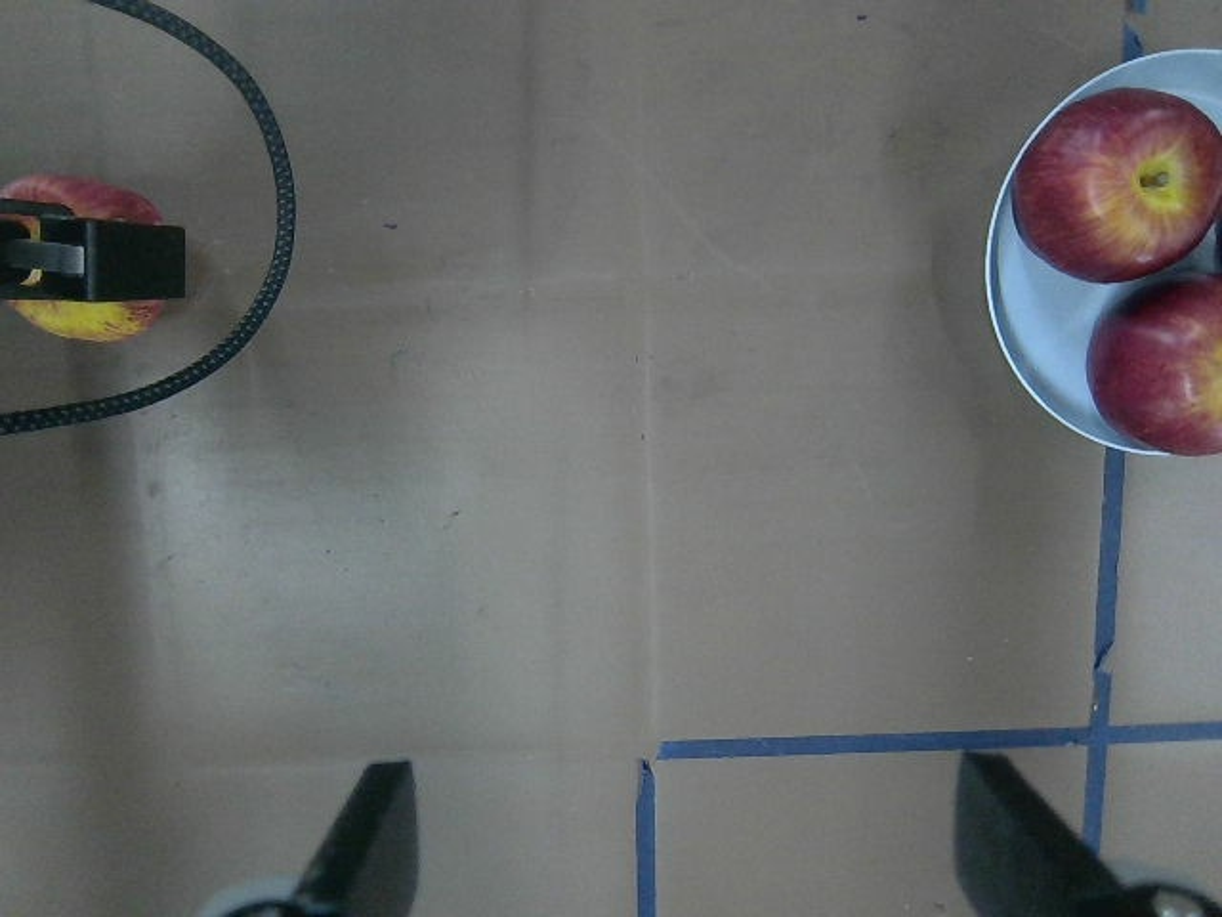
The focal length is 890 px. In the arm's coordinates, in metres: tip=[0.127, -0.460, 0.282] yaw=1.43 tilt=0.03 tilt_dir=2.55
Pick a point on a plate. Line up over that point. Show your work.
Plate: at (1045, 314)
Where the gripper would land: (638, 532)
Error right in the picture ≈ 0.195 m
Error up in the picture ≈ 0.101 m
Picture right, in the arm's axes = (cos(yaw), sin(yaw)) = (cos(1.43), sin(1.43)) = (0.140, 0.990)
Picture up, in the arm's axes = (-sin(yaw), cos(yaw)) = (-0.990, 0.140)
Move = error right · picture right + error up · picture up = 0.195 · (0.140, 0.990) + 0.101 · (-0.990, 0.140) = (-0.073, 0.207) m
Goal = tip + move = (0.127, -0.460) + (-0.073, 0.207) = (0.054, -0.253) m
Length of the move = √((-0.073)² + 0.207²) = 0.219 m
Already lined up (within 0.02 m)? 0.219 ≥ 0.02, so no
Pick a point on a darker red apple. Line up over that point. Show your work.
Darker red apple: at (1117, 182)
Where the gripper would land: (638, 532)
Error right in the picture ≈ 0.190 m
Error up in the picture ≈ 0.147 m
Picture right, in the arm's axes = (cos(yaw), sin(yaw)) = (cos(1.43), sin(1.43)) = (0.140, 0.990)
Picture up, in the arm's axes = (-sin(yaw), cos(yaw)) = (-0.990, 0.140)
Move = error right · picture right + error up · picture up = 0.190 · (0.140, 0.990) + 0.147 · (-0.990, 0.140) = (-0.119, 0.209) m
Goal = tip + move = (0.127, -0.460) + (-0.119, 0.209) = (0.008, -0.251) m
Length of the move = √((-0.119)² + 0.209²) = 0.241 m
Already lined up (within 0.02 m)? 0.241 ≥ 0.02, so no
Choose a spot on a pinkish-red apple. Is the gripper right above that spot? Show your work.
Pinkish-red apple: at (96, 199)
Where the gripper would land: (638, 532)
Error right in the picture ≈ -0.220 m
Error up in the picture ≈ 0.153 m
Picture right, in the arm's axes = (cos(yaw), sin(yaw)) = (cos(1.43), sin(1.43)) = (0.140, 0.990)
Picture up, in the arm's axes = (-sin(yaw), cos(yaw)) = (-0.990, 0.140)
Move = error right · picture right + error up · picture up = -0.220 · (0.140, 0.990) + 0.153 · (-0.990, 0.140) = (-0.182, -0.196) m
Goal = tip + move = (0.127, -0.460) + (-0.182, -0.196) = (-0.055, -0.656) m
Length of the move = √((-0.182)² + (-0.196)²) = 0.267 m
Lined up (within 0.02 m)? 0.267 ≥ 0.02, so no
